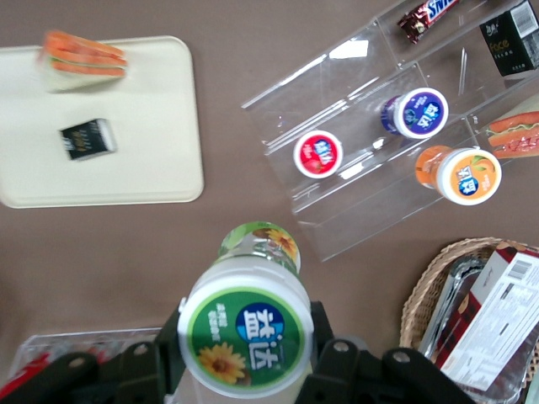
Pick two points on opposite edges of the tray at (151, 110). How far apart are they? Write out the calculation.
Physical span ≈ 26.7 cm
Edge pixels: (96, 41), (102, 204)
Apparent span = √((102 - 96)² + (204 - 41)²) = 163 px
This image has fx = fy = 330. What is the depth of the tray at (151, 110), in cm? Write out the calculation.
Distance = focal length · physical span / apparent span = 330 · 26.7 / 163 = 54.1 cm
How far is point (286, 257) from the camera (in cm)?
15.8
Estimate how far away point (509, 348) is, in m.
0.48
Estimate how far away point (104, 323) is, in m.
0.64
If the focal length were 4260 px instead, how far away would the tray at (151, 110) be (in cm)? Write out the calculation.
Distance = focal length · physical span / apparent span = 4260 · 26.7 / 163 = 697.8 cm
